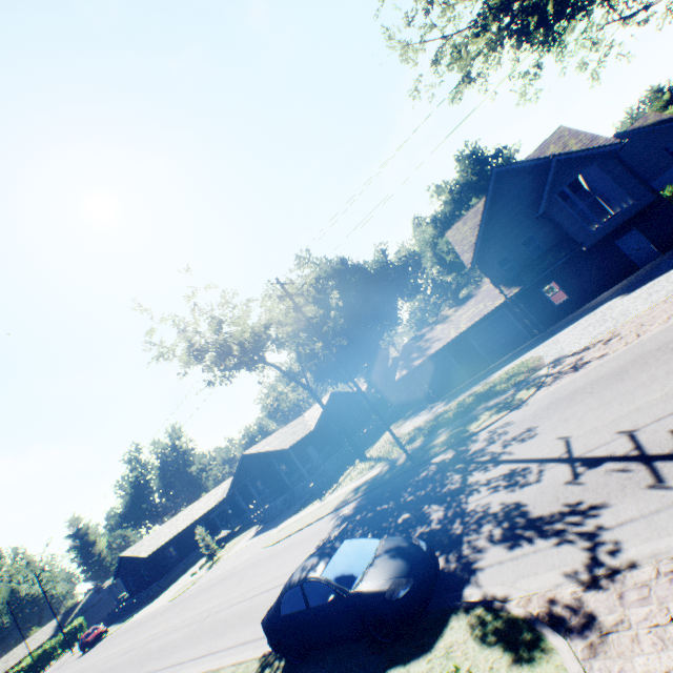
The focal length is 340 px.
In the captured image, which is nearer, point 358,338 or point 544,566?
point 544,566

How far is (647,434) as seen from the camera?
22.8 feet

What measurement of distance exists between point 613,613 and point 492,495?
472cm

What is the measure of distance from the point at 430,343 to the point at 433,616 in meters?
24.0

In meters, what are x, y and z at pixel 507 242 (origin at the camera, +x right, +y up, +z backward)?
(12.39, 6.82, -24.39)

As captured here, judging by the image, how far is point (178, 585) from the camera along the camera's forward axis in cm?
3562

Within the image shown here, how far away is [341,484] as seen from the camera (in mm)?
24312

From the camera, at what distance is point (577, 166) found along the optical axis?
20.9 meters

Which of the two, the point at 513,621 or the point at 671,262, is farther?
the point at 671,262

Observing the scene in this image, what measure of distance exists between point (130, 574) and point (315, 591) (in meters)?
54.4

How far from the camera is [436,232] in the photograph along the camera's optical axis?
206 feet

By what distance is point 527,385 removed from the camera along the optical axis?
1516 cm

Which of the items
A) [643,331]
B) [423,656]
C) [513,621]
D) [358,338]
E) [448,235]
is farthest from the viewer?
[358,338]

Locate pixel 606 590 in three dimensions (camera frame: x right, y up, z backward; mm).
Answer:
(3726, -3508, -4648)

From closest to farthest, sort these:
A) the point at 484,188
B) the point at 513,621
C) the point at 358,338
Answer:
the point at 513,621 < the point at 358,338 < the point at 484,188

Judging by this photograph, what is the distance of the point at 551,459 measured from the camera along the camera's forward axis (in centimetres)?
859

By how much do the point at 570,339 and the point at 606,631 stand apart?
54.1 feet

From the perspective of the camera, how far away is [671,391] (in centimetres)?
773

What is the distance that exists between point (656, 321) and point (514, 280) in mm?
12967

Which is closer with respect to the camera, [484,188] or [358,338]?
[358,338]

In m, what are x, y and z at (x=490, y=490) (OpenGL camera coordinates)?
(4.24, -4.24, -9.27)

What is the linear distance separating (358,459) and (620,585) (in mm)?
23843

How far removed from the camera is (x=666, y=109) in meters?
56.6
